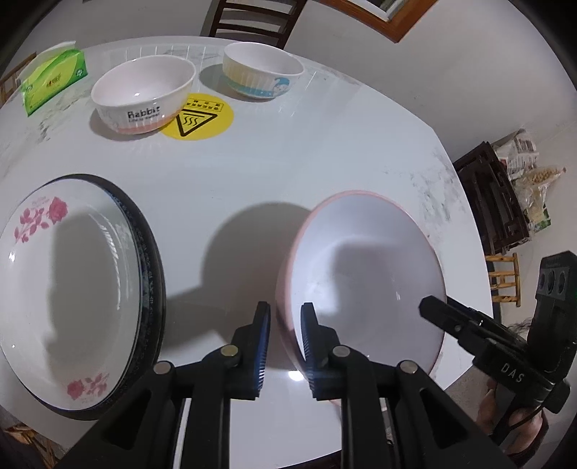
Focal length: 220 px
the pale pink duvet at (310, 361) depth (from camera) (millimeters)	no pale pink duvet visible
the pink bowl at (364, 274) distance to camera (millimeters)	197
